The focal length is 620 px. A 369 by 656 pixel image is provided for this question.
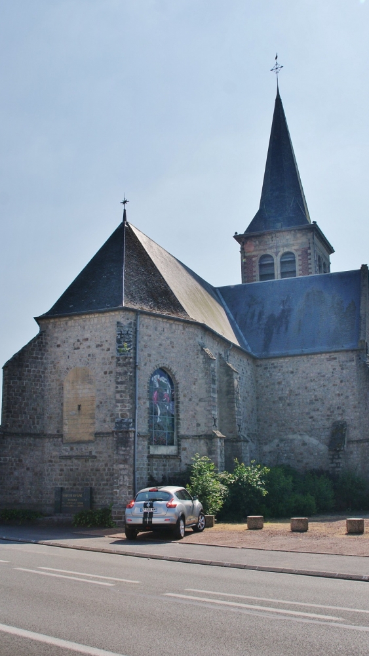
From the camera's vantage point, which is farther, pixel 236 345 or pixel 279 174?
pixel 279 174

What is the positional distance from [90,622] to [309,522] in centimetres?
1320

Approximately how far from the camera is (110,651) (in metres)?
5.14

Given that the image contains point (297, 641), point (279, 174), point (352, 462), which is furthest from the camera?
point (279, 174)

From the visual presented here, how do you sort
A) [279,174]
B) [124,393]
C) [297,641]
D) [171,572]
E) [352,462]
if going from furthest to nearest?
[279,174] → [352,462] → [124,393] → [171,572] → [297,641]

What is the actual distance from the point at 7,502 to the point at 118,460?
4.47 m

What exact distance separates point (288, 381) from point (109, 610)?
71.2ft

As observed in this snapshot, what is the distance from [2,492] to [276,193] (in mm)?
24609

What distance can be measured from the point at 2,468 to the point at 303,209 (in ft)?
77.0

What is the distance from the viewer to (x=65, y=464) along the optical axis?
2064 cm

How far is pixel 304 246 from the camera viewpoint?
34.9 metres

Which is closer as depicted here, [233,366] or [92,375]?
[92,375]

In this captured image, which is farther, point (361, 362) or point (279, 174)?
point (279, 174)

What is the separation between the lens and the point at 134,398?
64.4 ft

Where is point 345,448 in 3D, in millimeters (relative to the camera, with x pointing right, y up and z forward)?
(6632, -4968, 25338)

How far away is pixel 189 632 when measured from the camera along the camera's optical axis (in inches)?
227

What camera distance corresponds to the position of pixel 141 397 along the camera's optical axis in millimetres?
20088

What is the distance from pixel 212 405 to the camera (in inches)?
857

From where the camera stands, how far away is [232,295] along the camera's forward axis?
3226 cm

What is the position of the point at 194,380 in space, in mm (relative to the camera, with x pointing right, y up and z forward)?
(352, -1850, 21953)

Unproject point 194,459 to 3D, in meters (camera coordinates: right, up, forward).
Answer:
(0.35, -4.33, 20.34)

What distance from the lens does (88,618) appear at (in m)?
6.36

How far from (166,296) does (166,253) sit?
516cm
